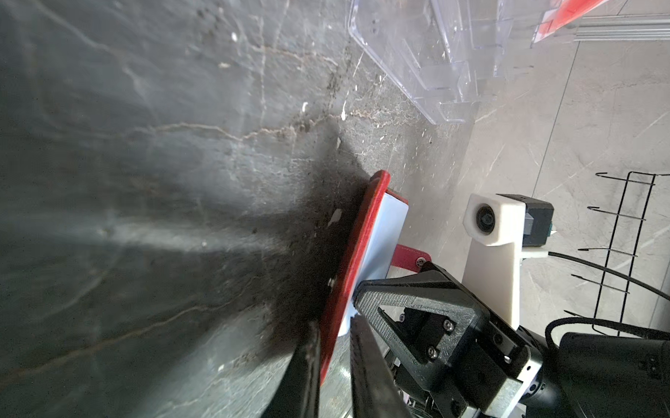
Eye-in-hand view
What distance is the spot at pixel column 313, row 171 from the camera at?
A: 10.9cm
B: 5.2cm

A

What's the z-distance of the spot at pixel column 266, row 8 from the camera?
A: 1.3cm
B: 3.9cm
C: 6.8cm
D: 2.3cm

C

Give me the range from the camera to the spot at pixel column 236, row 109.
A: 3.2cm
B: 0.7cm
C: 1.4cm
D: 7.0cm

D

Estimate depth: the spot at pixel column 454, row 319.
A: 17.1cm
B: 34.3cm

A

